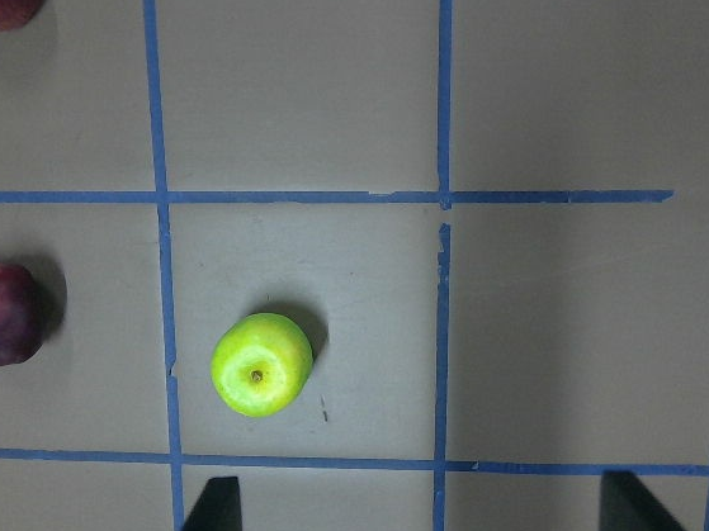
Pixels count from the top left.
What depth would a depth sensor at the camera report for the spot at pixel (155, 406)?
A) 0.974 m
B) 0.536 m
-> B
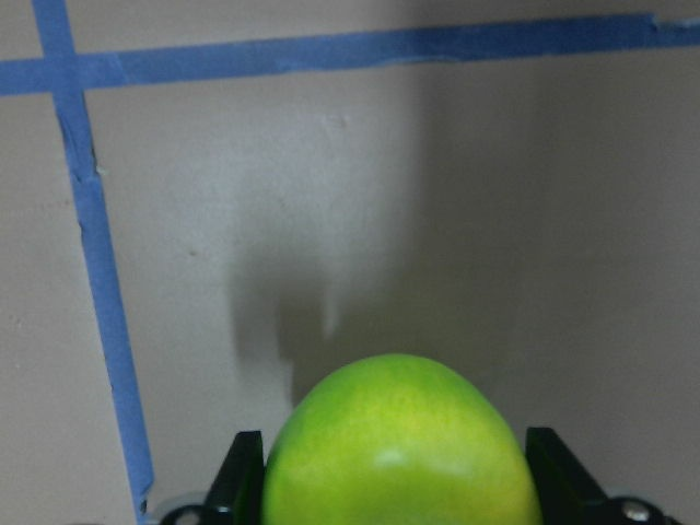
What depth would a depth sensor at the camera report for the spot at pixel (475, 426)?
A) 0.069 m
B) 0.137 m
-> B
